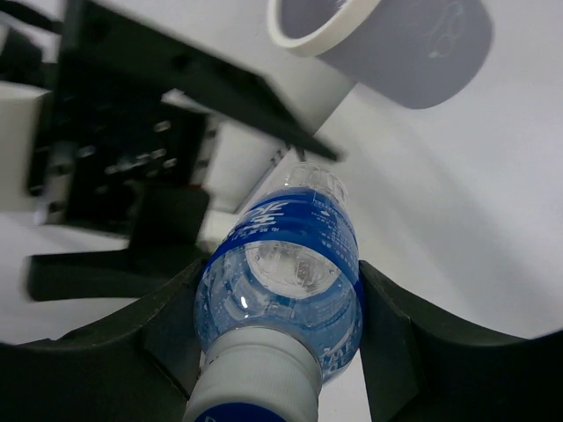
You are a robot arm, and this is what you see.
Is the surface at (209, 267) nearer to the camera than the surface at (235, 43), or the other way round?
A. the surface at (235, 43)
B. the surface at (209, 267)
B. the surface at (209, 267)
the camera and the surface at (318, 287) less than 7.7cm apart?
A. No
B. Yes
A. No
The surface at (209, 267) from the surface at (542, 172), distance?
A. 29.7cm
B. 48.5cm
B. 48.5cm
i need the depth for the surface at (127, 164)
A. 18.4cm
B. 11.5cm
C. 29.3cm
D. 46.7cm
A. 18.4cm
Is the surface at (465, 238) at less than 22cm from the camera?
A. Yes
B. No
B. No
